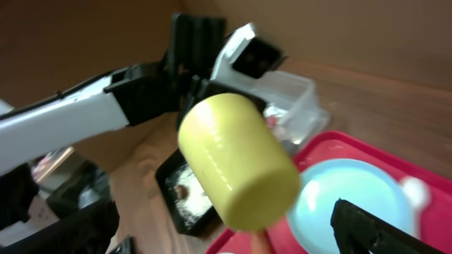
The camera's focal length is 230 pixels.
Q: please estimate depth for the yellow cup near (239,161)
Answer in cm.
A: It's 13.9 cm away.
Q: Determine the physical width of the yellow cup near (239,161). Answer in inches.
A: Somewhere near 2.3 in.
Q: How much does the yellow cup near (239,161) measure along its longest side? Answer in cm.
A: About 9.5 cm.
